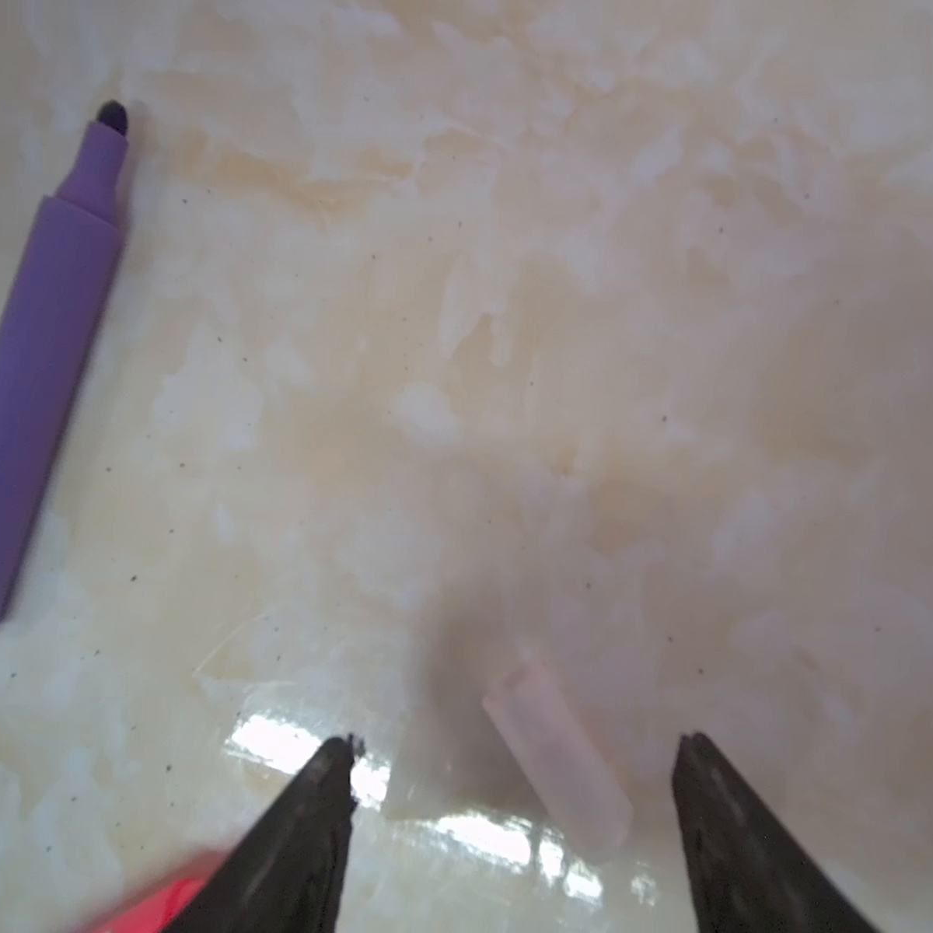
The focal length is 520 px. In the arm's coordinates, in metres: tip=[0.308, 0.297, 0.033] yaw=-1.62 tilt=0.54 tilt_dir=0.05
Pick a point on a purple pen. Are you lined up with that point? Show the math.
Purple pen: at (61, 283)
Spot straight below the gripper: (512, 712)
Gap right in the image ≈ -0.102 m
Gap up in the image ≈ 0.092 m
Image right, in the arm's axes = (cos(yaw), sin(yaw)) = (cos(-1.62), sin(-1.62)) = (-0.049, -0.999)
Image up, in the arm's axes = (-sin(yaw), cos(yaw)) = (0.999, -0.049)
Move = gap right · image right + gap up · image up = -0.102 · (-0.049, -0.999) + 0.092 · (0.999, -0.049) = (0.097, 0.097) m
New position = tip + move = (0.308, 0.297) + (0.097, 0.097) = (0.405, 0.394) m
Distance to move = √(0.097² + 0.097²) = 0.137 m
Lined up (within 0.02 m)? 0.137 ≥ 0.02, so no
